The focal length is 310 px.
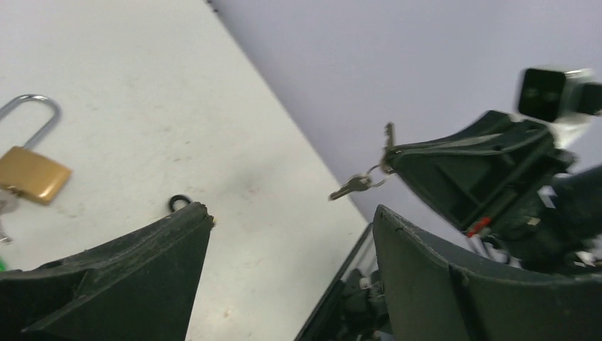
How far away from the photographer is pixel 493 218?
24.1 centimetres

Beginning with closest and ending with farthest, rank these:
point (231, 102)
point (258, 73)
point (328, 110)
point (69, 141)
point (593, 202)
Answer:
point (593, 202) < point (69, 141) < point (231, 102) < point (328, 110) < point (258, 73)

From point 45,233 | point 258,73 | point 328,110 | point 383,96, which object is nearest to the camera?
point 45,233

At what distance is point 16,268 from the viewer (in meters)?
0.281

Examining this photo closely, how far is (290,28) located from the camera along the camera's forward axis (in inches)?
28.94

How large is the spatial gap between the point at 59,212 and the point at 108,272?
13.02 inches

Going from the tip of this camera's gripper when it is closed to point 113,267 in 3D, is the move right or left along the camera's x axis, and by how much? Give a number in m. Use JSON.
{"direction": "left", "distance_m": 0.040}

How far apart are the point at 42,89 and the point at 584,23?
0.817 meters

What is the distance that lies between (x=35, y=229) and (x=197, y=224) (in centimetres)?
28.2

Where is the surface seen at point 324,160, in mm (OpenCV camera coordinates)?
(64, -35, 801)

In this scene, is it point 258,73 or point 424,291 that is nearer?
point 424,291

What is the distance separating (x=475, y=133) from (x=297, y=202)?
1.288ft

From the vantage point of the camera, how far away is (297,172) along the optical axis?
650 mm

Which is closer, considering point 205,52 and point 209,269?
point 209,269

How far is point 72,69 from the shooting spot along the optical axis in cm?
41.8

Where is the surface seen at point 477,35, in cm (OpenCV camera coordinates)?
(33.5, -26.0, 57.2)

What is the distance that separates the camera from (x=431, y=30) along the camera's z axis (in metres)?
0.602

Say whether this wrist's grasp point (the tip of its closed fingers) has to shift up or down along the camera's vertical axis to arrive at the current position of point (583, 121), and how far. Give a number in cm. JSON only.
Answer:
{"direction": "up", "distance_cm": 5.9}

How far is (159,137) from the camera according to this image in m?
0.460

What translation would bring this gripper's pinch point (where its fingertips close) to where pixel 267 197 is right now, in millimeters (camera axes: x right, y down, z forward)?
(-52, 25, 402)

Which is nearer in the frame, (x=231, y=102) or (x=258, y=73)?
(x=231, y=102)

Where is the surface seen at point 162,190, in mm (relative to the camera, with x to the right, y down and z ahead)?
(-187, 22, 421)

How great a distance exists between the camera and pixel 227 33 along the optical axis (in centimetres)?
74.2

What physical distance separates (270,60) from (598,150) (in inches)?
28.16

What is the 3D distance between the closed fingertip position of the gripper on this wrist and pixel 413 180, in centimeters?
11.9

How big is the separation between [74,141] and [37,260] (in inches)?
5.82

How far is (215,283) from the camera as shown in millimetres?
405
